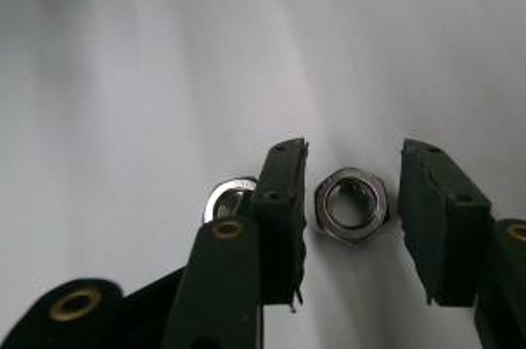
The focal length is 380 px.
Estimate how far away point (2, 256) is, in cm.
12.3
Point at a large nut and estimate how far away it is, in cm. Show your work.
Position in the image: (353, 189)
Edges: (315, 207), (386, 207)
Span in the image = 386 - 315 = 71 px
Physical span ≈ 1.9 cm
Distance from the camera = focal length × physical span / span in the image = 380 × 1.9 / 71 = 10.2 cm
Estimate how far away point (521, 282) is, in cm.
5.4
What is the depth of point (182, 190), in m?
0.125
